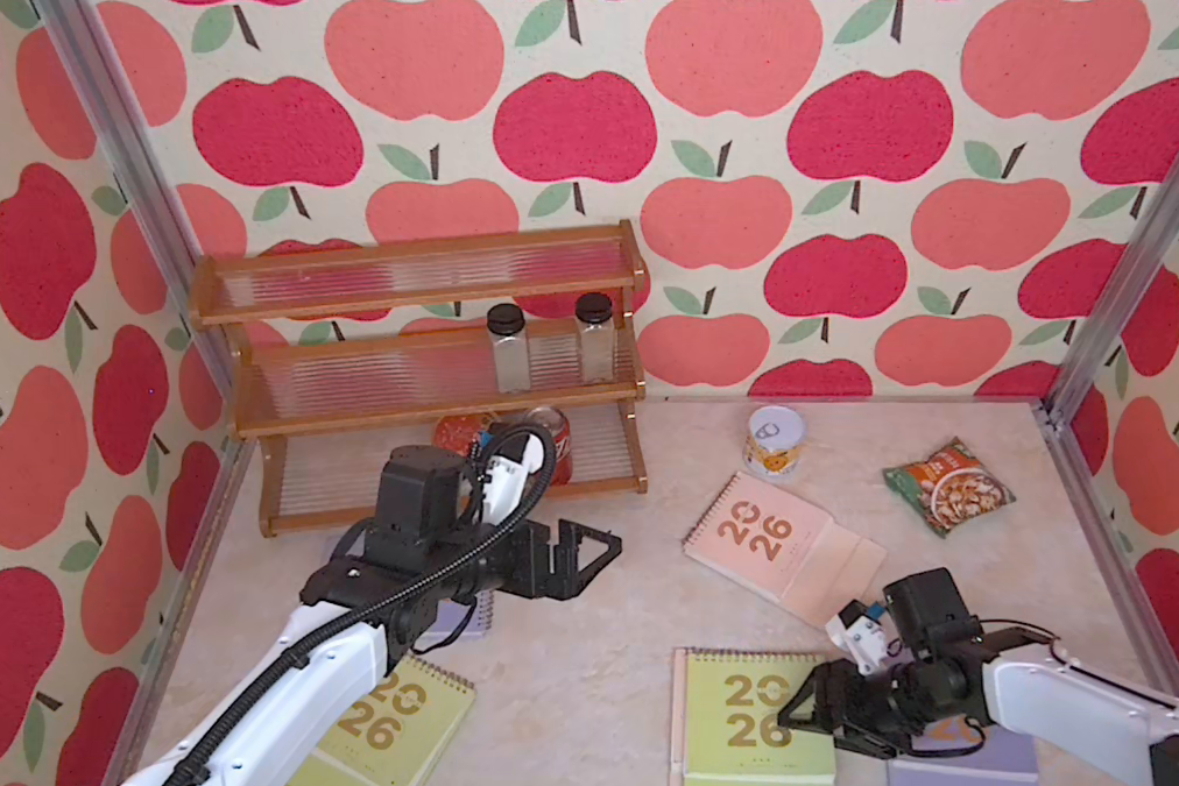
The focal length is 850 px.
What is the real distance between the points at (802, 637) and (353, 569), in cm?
56.6
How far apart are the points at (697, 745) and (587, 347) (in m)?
0.460
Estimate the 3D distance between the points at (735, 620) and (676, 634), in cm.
7.5
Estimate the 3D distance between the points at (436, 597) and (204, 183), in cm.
66.7
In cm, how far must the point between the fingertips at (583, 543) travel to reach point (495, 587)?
11.9
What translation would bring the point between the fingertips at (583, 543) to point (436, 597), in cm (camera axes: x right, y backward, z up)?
-10.6, 17.0, -2.9
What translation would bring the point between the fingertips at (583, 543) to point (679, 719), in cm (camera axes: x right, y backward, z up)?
10.0, -9.7, -19.5
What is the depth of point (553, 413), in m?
1.058
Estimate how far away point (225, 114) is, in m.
0.941
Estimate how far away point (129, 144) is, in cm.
93.2
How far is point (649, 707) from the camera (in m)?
0.937
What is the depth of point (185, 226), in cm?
104.3
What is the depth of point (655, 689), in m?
0.953
